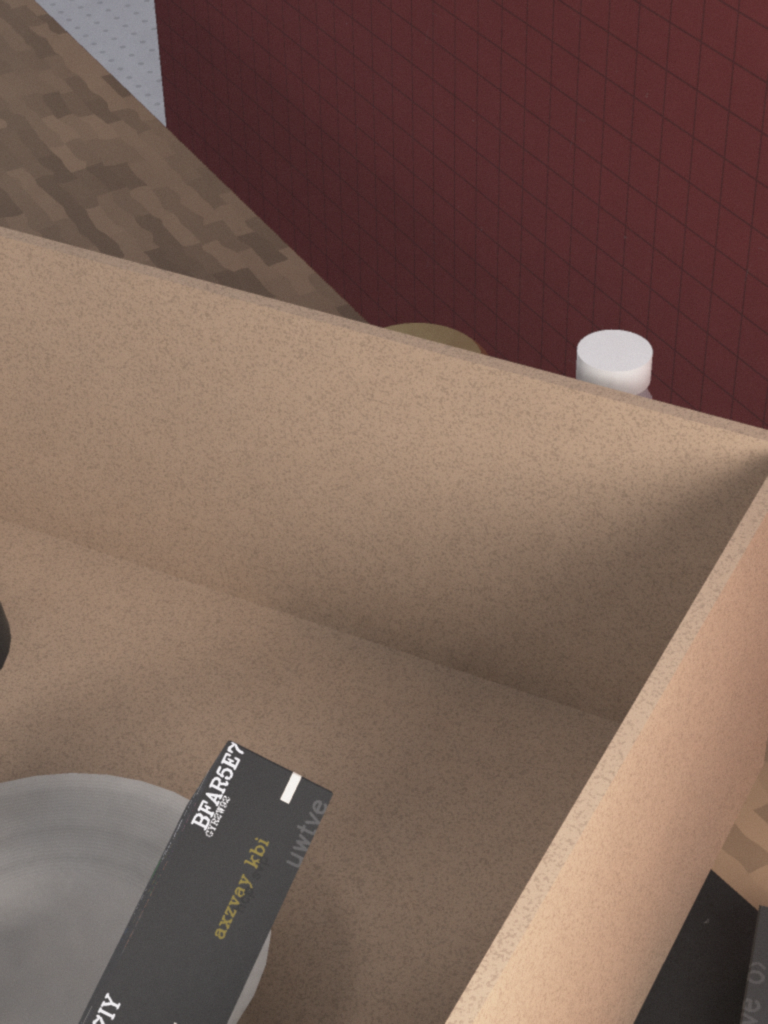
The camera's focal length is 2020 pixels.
Q: Now find how far the spot at (x=663, y=768) is from the spot at (x=342, y=234). Report lengths in cm. No need to be exact.
A: 95 centimetres
Q: need distance the spot at (x=514, y=771) to the spot at (x=56, y=737)
Report lengths in cm. No need to be exact.
A: 20 centimetres
Q: What depth would a depth sensor at the camera report for the spot at (x=94, y=1008) in cm? No need to be exact.
A: 62 centimetres
Q: Let me check the distance from the spot at (x=714, y=478) to the spot at (x=94, y=1008). Report lengths in cm. No need to be exact.
A: 31 centimetres
Q: Determine whether the spot at (x=663, y=768) or the spot at (x=514, y=771) is closer to the camera.
A: the spot at (x=663, y=768)
Q: Between the spot at (x=714, y=478) and the spot at (x=342, y=234), which is further from where the shot was taken?
A: the spot at (x=342, y=234)
Q: Along the viewing direction, how far away is the spot at (x=431, y=767) in cm? No need to be exact.
A: 85 centimetres
